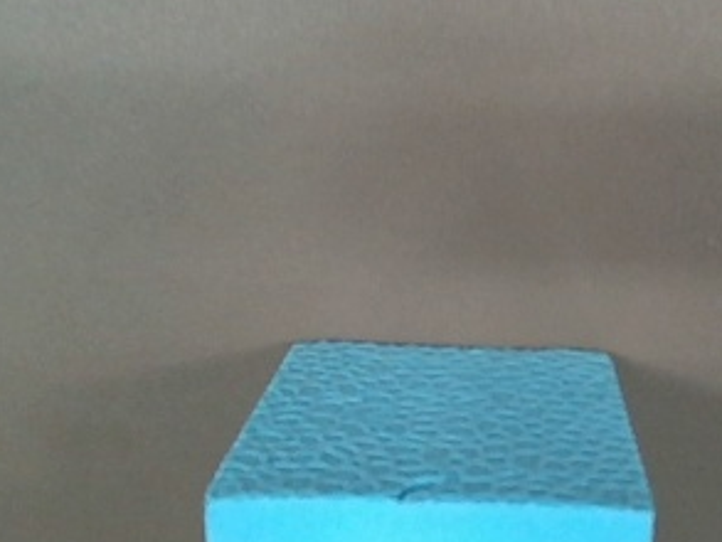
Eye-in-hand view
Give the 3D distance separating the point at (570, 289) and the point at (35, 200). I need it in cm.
It's about 9.9 cm.

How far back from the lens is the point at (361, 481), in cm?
It's about 13.0 cm away.

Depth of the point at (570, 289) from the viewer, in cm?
17.3 cm, roughly.

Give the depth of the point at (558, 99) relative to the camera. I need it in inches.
Its depth is about 6.5 in.

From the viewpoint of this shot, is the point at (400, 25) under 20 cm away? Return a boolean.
True

